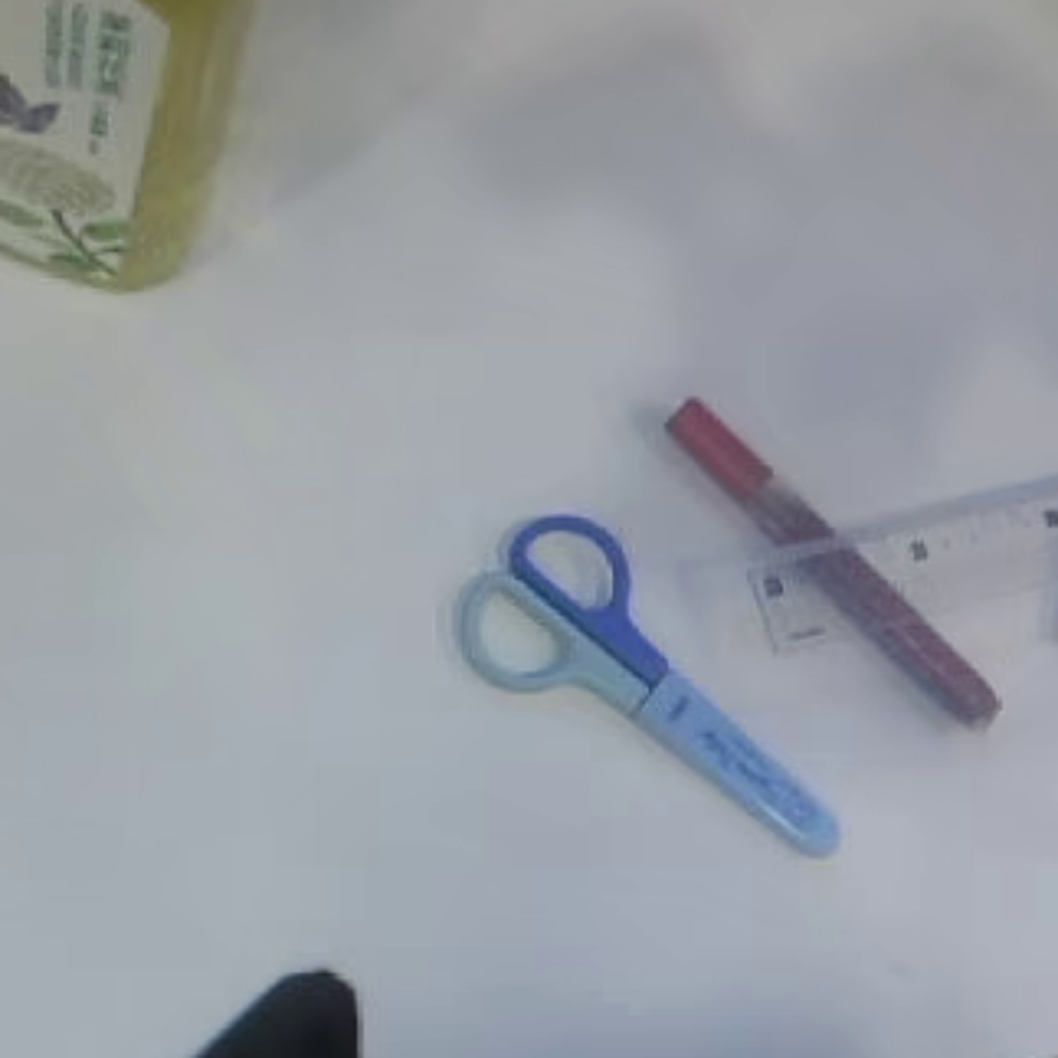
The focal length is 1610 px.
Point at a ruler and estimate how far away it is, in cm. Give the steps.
Position in the image: (1010, 538)
Endpoints: (960, 497), (985, 596)
Span in the image = sqrt((985 - 960)^2 + (596 - 497)^2) = 102 px
Real span ≈ 3.2 cm
Distance = focal length * real span / span in the image = 1610 * 3.2 / 102 = 50.5 cm
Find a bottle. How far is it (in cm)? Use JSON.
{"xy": [86, 40], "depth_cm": 31.6}
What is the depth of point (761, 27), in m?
0.515
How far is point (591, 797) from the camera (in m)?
0.429
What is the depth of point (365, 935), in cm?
39.8
